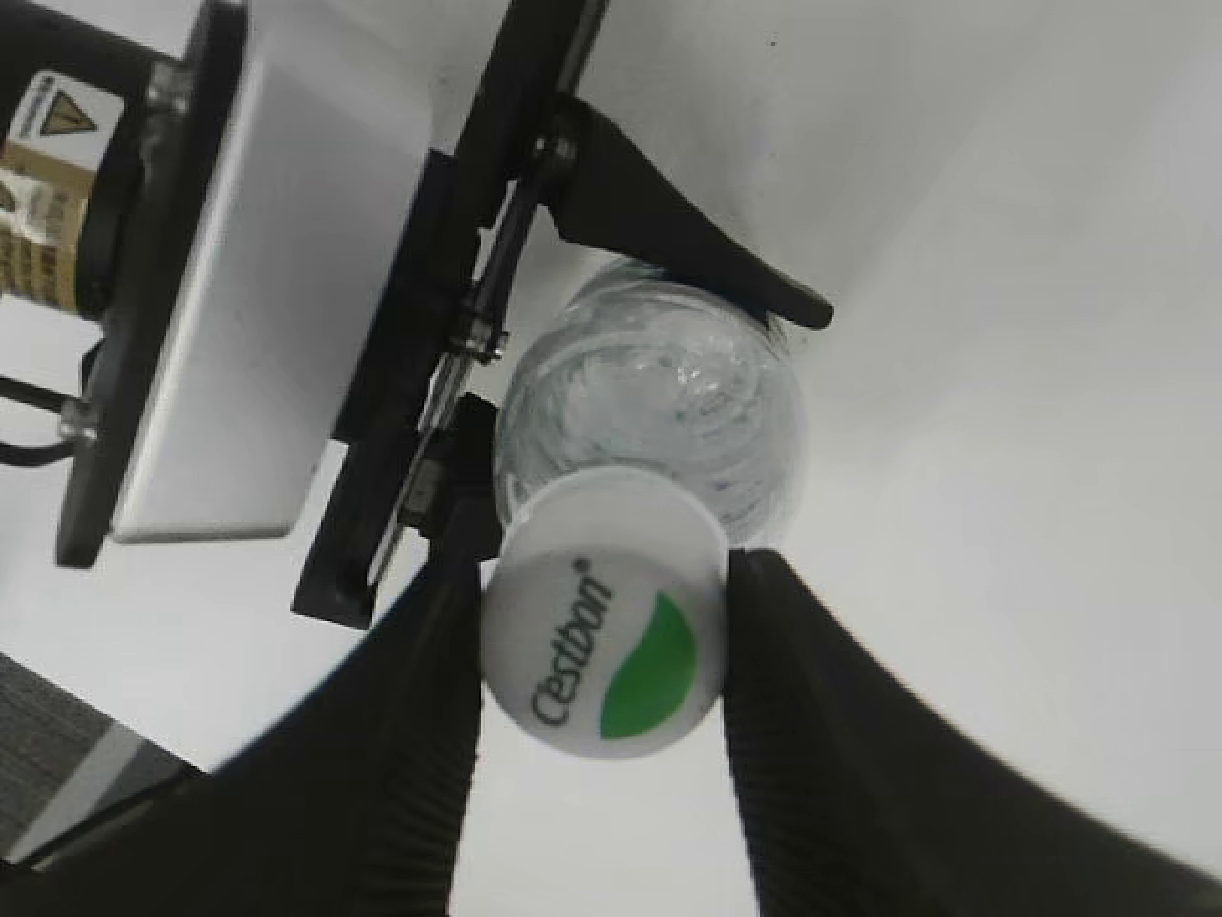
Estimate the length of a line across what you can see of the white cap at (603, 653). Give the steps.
True size ≈ 3.8 cm
Edges: (601, 759), (608, 467)
Apparent size = √((608 - 601)² + (759 - 467)²) = 292 px
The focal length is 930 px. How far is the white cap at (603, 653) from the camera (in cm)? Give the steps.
Distance from the camera = focal length × true size / apparent size = 930 × 3.8 / 292 = 12.1 cm
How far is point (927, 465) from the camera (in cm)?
29.4
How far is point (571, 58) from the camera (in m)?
0.192
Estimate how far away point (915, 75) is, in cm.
27.5
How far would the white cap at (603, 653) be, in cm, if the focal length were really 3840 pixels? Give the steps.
Distance from the camera = focal length × true size / apparent size = 3840 × 3.8 / 292 = 50.0 cm
